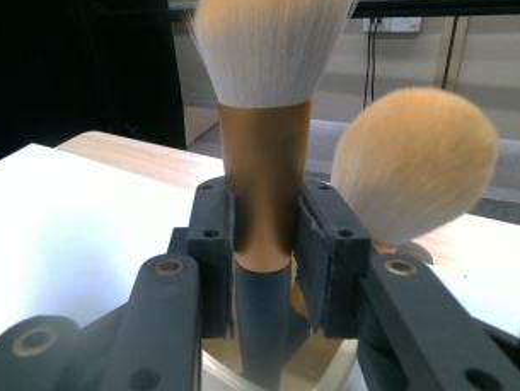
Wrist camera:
Q: If I push the makeup brush at [415, 159] from its right side, will it move toward the centre or away from the centre of the photo?
1. away from the centre 2. toward the centre
A: 2
Q: Shifting my gaze from the gold ferrule at [263, 130] to the makeup brush at [415, 159] in this shot, do my eyes move left or right?
1. left 2. right
A: 2
